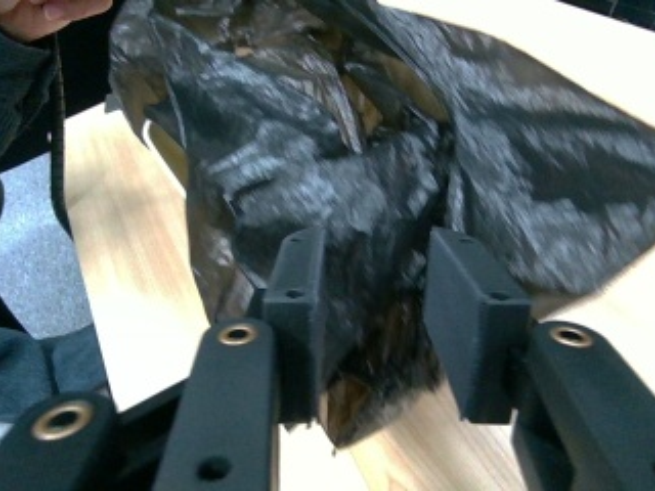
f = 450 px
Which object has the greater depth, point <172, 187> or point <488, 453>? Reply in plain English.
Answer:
Comparing point <172, 187> with point <488, 453>, the object at greater depth is point <172, 187>.
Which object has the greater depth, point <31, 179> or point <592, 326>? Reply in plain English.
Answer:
Comparing point <31, 179> with point <592, 326>, the object at greater depth is point <31, 179>.
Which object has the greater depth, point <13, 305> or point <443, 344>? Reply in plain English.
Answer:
Comparing point <13, 305> with point <443, 344>, the object at greater depth is point <13, 305>.
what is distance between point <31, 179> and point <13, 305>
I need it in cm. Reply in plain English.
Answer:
Straight-line distance, point <31, 179> to point <13, 305>: 59.1 cm.
